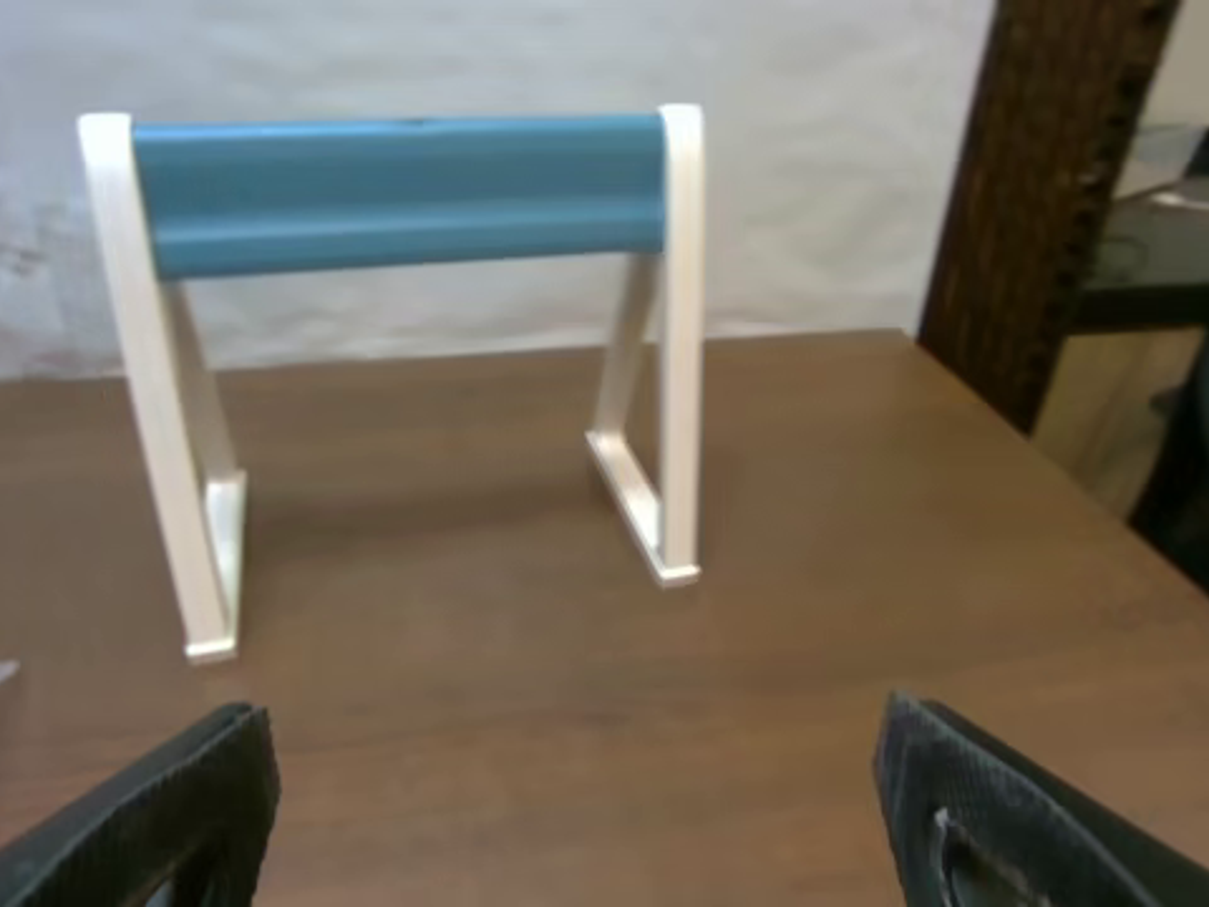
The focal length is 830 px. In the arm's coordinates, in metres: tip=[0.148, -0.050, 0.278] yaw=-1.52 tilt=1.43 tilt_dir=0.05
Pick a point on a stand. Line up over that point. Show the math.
Stand: pixel (396, 187)
Spot straight below the gripper: below the picture
Gap right in the picture: about -0.096 m
Gap up in the picture: about 0.352 m
Picture right, in the arm's axes = (cos(yaw), sin(yaw)) = (cos(-1.52), sin(-1.52)) = (0.051, -0.999)
Picture up, in the arm's axes = (-sin(yaw), cos(yaw)) = (0.999, 0.051)
Move = gap right * picture right + gap up * picture up = -0.096 * (0.051, -0.999) + 0.352 * (0.999, 0.051) = (0.347, 0.114) m
Target = tip + move = (0.148, -0.050) + (0.347, 0.114) = (0.495, 0.064) m
Length of the move = sqrt(0.347^2 + 0.114^2) = 0.365 m
Lined up to begin with (within 0.02 m)? 0.365 >= 0.02, so no
